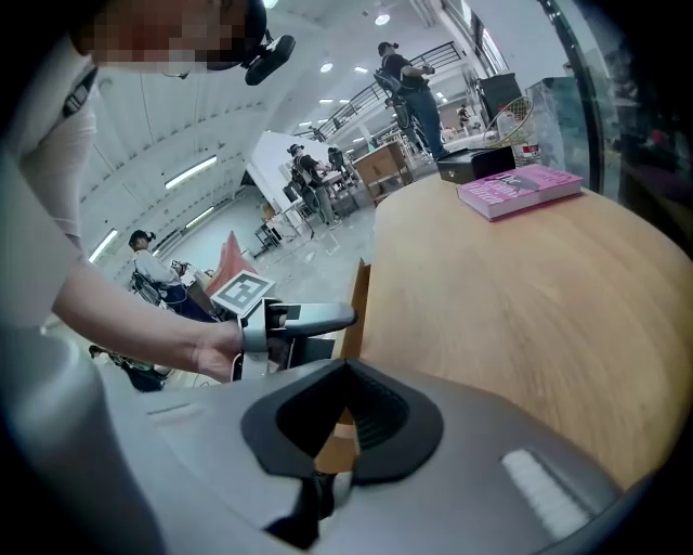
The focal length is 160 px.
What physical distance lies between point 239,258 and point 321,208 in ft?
5.171

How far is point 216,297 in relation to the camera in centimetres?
18.2

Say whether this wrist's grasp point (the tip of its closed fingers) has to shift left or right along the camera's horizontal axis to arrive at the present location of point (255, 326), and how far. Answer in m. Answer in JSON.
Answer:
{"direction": "left", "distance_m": 0.090}

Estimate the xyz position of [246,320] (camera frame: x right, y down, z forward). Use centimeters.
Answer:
(-11.1, 4.9, 16.4)

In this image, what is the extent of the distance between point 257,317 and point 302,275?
172.9 cm

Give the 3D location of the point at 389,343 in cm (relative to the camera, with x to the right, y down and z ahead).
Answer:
(4.9, 7.2, 16.9)

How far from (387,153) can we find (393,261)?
7.118 feet

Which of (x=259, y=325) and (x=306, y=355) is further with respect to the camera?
(x=306, y=355)

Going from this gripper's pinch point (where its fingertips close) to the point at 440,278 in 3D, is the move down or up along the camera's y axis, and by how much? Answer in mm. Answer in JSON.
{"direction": "up", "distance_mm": 52}

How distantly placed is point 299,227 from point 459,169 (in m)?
4.456

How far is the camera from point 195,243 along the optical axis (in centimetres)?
413.2

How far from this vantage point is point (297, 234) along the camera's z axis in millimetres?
4514

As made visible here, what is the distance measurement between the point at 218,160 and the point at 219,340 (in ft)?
16.810

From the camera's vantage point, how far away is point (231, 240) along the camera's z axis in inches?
63.67

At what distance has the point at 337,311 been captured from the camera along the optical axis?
6.72 inches

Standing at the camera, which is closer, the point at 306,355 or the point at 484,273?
the point at 484,273

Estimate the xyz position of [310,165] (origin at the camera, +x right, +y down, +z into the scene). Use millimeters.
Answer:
(-565, -1819, 2321)

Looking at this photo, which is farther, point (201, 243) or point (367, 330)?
point (201, 243)

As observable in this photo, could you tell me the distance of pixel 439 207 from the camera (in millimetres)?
352

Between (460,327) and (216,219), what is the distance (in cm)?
649.1

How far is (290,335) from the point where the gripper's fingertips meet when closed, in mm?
85

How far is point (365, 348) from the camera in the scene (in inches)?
7.00

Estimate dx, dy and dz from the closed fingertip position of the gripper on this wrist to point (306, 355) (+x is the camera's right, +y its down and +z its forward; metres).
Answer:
(-0.044, 0.052, 0.099)

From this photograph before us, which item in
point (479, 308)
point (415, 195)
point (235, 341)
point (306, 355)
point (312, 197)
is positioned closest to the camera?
point (479, 308)

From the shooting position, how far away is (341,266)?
4.931 feet

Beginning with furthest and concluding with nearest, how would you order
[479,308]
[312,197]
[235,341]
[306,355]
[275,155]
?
1. [275,155]
2. [312,197]
3. [306,355]
4. [235,341]
5. [479,308]

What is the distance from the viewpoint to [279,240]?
4.679 meters
